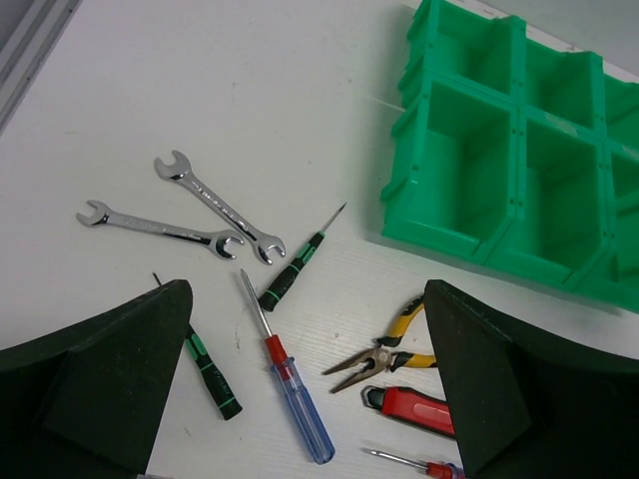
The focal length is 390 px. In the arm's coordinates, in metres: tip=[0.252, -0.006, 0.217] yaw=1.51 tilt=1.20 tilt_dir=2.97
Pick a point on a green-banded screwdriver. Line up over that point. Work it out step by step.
Green-banded screwdriver: pixel (285, 279)
Going straight down, the gripper lands at: (251, 333)
Gap right in the image ≈ 0.028 m
Gap up in the image ≈ 0.049 m
Image right, in the arm's axes = (cos(yaw), sin(yaw)) = (cos(1.51), sin(1.51)) = (0.061, 0.998)
Image up, in the arm's axes = (-sin(yaw), cos(yaw)) = (-0.998, 0.061)
Move = gap right × image right + gap up × image up = 0.028 × (0.061, 0.998) + 0.049 × (-0.998, 0.061) = (-0.047, 0.031) m
Goal = tip + move = (0.252, -0.006) + (-0.047, 0.031) = (0.205, 0.025) m
Distance to move = √((-0.047)² + 0.031²) = 0.056 m
Already lined up (within 0.02 m)? 0.056 ≥ 0.02, so no
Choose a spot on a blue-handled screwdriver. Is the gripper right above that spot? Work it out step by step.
Blue-handled screwdriver: pixel (312, 426)
Going straight down, the gripper lands at: (251, 333)
Gap right in the image ≈ 0.055 m
Gap up in the image ≈ -0.081 m
Image right, in the arm's axes = (cos(yaw), sin(yaw)) = (cos(1.51), sin(1.51)) = (0.061, 0.998)
Image up, in the arm's axes = (-sin(yaw), cos(yaw)) = (-0.998, 0.061)
Move = gap right × image right + gap up × image up = 0.055 × (0.061, 0.998) + (-0.081) × (-0.998, 0.061) = (0.084, 0.050) m
Goal = tip + move = (0.252, -0.006) + (0.084, 0.050) = (0.336, 0.044) m
Distance to move = √(0.084² + 0.050²) = 0.098 m
Lined up (within 0.02 m)? 0.098 ≥ 0.02, so no
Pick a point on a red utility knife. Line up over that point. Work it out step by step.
Red utility knife: pixel (404, 404)
Going straight down, the gripper lands at: (251, 333)
Gap right in the image ≈ 0.144 m
Gap up in the image ≈ -0.065 m
Image right, in the arm's axes = (cos(yaw), sin(yaw)) = (cos(1.51), sin(1.51)) = (0.061, 0.998)
Image up, in the arm's axes = (-sin(yaw), cos(yaw)) = (-0.998, 0.061)
Move = gap right × image right + gap up × image up = 0.144 × (0.061, 0.998) + (-0.065) × (-0.998, 0.061) = (0.074, 0.140) m
Goal = tip + move = (0.252, -0.006) + (0.074, 0.140) = (0.326, 0.134) m
Distance to move = √(0.074² + 0.140²) = 0.158 m
Already lined up (within 0.02 m)? 0.158 ≥ 0.02, so no
